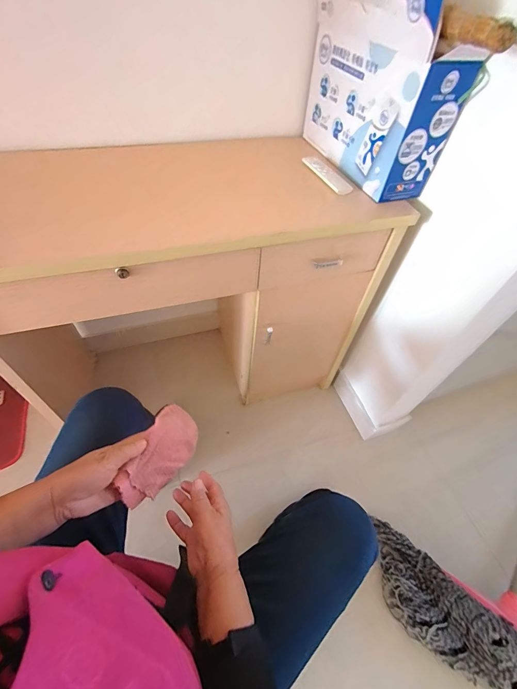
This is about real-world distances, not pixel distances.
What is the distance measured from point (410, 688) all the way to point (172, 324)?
1190 millimetres

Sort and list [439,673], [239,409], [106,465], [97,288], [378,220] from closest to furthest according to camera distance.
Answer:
1. [106,465]
2. [97,288]
3. [378,220]
4. [439,673]
5. [239,409]

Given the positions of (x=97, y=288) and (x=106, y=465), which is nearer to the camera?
(x=106, y=465)

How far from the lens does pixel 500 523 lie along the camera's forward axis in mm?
903

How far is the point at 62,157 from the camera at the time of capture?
2.093 ft

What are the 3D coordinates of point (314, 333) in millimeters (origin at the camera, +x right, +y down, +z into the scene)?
(153, -30, 856)

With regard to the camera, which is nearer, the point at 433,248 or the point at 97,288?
the point at 97,288

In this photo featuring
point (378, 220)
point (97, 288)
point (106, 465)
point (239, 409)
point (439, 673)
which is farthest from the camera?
point (239, 409)

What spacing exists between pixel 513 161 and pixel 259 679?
106.8 cm

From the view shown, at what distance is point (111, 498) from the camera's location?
0.428 meters

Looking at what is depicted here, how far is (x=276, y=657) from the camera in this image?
397mm

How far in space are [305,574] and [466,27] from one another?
755 millimetres

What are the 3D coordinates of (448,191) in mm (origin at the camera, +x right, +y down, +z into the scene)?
(493, -399, 822)

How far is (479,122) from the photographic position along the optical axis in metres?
0.727

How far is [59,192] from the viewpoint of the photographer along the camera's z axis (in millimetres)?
572

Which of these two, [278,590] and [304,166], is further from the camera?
[304,166]

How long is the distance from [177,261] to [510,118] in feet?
2.621

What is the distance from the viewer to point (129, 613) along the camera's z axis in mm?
246

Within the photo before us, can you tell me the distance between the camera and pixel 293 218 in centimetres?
65.1

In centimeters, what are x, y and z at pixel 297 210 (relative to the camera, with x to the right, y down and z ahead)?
(8.1, -27.9, 65.5)

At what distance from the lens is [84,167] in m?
0.628

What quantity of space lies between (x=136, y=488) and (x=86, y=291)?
0.325m

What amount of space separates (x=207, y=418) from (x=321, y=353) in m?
0.446
